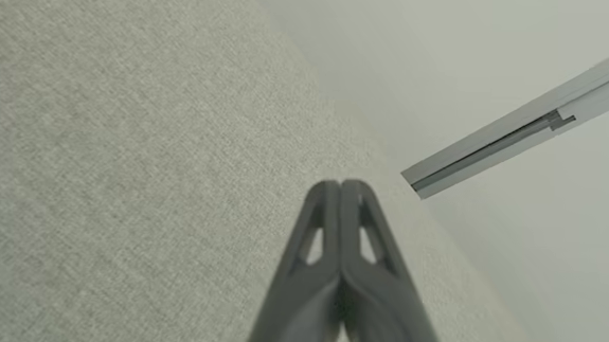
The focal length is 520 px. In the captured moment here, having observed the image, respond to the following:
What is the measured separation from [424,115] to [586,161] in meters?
0.249

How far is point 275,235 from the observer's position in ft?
0.890

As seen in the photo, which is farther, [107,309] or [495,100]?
[495,100]

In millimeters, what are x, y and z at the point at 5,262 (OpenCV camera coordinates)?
(-92, 28, 169)

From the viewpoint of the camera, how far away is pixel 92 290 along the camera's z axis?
0.606 feet

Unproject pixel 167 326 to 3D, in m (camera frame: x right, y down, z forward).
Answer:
(-0.050, 0.057, 0.199)

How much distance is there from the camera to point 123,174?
218 mm

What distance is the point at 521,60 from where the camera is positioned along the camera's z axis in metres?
0.678

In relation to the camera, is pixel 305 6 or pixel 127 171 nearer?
pixel 127 171

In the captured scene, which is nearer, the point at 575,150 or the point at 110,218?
the point at 110,218

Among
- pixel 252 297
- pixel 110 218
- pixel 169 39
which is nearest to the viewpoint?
pixel 110 218

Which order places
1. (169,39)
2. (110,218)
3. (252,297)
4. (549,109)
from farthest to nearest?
(549,109), (169,39), (252,297), (110,218)

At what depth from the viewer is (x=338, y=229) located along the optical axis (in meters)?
0.091

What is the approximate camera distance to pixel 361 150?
41.1cm

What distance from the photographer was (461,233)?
0.847 meters

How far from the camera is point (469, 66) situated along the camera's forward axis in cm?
70.0

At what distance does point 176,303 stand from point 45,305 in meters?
0.048

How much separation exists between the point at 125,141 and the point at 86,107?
0.067 feet

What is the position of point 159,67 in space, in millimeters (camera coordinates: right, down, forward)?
(-72, -53, 268)

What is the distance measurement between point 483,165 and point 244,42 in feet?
1.745

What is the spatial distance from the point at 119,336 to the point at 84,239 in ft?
0.118

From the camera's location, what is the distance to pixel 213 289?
223mm

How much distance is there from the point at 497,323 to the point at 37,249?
391 mm
